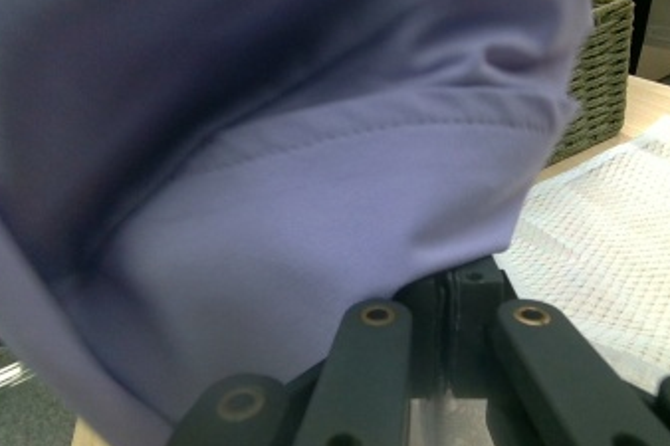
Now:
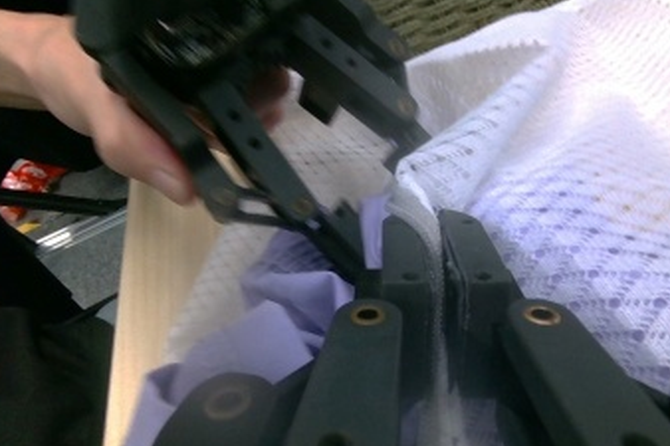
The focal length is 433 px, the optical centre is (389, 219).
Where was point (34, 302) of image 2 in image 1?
out of view
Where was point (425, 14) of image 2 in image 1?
hidden
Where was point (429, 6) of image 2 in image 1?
hidden
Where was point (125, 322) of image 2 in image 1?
out of view
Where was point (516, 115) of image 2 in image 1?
hidden
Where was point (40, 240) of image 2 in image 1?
out of view
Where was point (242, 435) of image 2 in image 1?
on the gripper
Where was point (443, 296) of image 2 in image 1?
on the gripper
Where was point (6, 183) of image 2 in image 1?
out of view
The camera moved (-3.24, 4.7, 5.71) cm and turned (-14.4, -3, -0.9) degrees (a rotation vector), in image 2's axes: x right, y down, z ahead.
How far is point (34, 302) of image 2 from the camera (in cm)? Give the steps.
Same point in image 1: out of view, so can't triangulate
Estimated depth ≈ 41.4 cm
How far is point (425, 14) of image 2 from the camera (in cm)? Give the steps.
Same point in image 1: hidden, so can't triangulate
Estimated depth ≈ 27.7 cm
